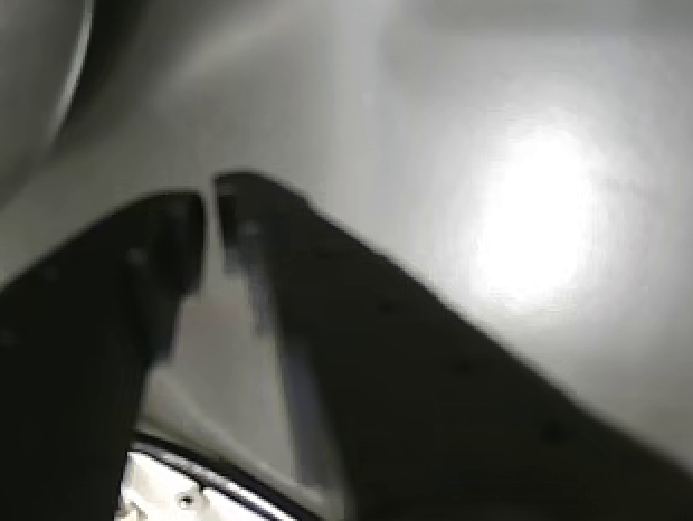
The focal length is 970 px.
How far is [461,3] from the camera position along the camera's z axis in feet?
0.437

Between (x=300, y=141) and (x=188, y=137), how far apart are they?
26 mm

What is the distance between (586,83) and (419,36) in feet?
0.086

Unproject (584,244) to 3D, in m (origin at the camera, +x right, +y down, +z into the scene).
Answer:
(0.037, -0.003, 0.145)

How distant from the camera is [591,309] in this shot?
151mm

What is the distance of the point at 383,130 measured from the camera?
15.4 cm

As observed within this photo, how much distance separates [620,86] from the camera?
0.417 ft

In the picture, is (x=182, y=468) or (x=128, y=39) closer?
(x=128, y=39)

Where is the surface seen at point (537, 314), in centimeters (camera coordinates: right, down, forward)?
(3.2, 0.9, 15.8)

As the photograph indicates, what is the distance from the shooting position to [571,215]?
5.66 inches

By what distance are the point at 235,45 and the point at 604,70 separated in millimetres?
64

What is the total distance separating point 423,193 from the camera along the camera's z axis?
0.156m

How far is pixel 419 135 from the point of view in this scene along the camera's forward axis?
0.494 feet

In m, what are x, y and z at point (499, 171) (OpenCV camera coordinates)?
(0.023, -0.014, 0.146)

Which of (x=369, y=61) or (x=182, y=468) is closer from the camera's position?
(x=369, y=61)

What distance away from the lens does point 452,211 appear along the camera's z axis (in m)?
0.155

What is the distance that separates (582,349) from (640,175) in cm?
3.5

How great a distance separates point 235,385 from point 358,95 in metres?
0.085

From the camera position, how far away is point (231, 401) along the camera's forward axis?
0.710 ft

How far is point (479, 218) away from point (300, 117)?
0.113 feet
